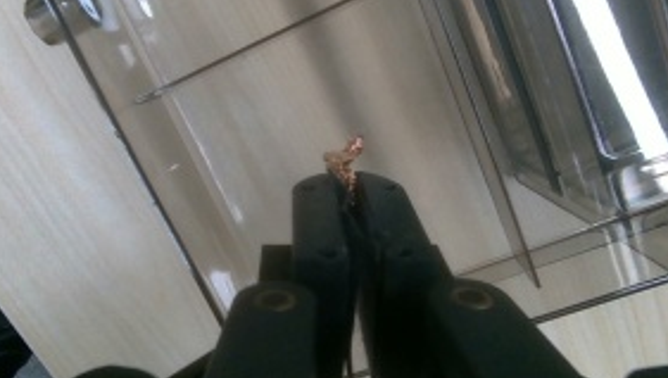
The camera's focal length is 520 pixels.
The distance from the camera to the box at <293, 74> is 0.187 metres.
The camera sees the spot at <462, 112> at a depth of 0.195 metres.
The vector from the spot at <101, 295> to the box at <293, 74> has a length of 0.121 metres.
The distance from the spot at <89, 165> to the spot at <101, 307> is 0.061 metres.
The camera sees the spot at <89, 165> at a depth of 0.193 metres.
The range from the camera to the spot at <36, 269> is 0.204 metres.
